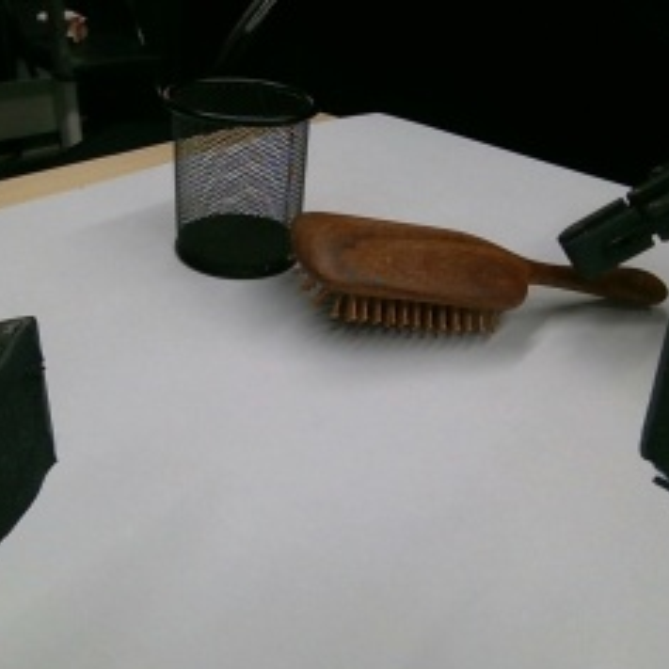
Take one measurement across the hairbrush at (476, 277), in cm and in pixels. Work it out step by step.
Actual span ~ 5.3 cm
Edges: (470, 330), (481, 238)
Span in pixels = sqrt((481 - 470)**2 + (330 - 238)**2) = 93 px
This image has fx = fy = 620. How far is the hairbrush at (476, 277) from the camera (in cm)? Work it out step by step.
Depth = focal length * actual span / span in pixels = 620 * 5.3 / 93 = 35.3 cm
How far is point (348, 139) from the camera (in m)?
0.630
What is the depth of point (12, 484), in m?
0.079
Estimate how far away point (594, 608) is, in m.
0.214
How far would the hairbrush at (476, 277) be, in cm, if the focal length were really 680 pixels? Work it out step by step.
Depth = focal length * actual span / span in pixels = 680 * 5.3 / 93 = 38.8 cm
